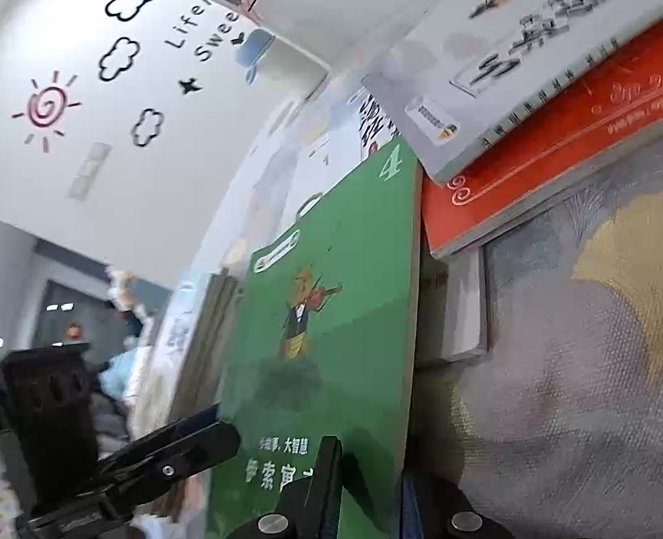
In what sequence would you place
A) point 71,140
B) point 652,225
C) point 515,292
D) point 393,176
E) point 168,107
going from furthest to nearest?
point 168,107 → point 71,140 → point 393,176 → point 515,292 → point 652,225

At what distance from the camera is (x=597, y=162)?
8.9 centimetres

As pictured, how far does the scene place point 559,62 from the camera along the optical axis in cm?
10.4

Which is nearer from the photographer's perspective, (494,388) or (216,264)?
(494,388)

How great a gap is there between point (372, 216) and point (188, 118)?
1.666 metres

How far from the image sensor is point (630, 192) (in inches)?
3.04

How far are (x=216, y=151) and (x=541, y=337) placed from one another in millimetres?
1701

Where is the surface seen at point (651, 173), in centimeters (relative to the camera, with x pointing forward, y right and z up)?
(7.3, 8.1, 3.1)

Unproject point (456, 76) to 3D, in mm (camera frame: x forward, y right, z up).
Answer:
(152, 52, 90)

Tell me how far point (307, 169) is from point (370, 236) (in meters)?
0.177

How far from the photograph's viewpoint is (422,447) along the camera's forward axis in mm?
99

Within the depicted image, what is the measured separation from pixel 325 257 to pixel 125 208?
1.568m

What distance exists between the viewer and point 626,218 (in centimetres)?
7.6

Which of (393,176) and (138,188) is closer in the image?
(393,176)

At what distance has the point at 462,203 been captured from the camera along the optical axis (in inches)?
4.93

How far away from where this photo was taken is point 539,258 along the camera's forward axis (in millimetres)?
95

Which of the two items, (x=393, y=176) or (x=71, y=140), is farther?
(x=71, y=140)

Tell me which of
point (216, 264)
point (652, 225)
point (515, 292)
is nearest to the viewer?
point (652, 225)

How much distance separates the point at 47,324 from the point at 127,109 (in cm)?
373.6

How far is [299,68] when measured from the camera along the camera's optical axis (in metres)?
0.537

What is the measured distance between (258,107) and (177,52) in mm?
504

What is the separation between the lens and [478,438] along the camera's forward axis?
8.4cm

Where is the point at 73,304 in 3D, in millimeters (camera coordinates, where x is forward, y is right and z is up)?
(3929, -3158, -243)
